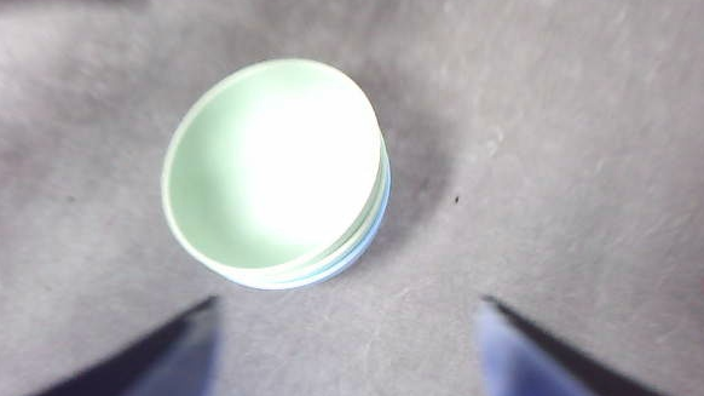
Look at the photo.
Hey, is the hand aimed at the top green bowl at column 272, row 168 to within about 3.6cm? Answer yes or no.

No.

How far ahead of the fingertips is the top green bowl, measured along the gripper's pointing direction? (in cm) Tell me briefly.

25.4cm.

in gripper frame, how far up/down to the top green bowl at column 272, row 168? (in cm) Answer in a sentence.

The gripper should go 4.4cm down.

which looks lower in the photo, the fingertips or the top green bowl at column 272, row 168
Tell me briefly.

In the photo, the fingertips appear lower than the top green bowl at column 272, row 168.

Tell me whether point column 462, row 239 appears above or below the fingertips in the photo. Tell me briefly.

In the photo, point column 462, row 239 is above the fingertips.

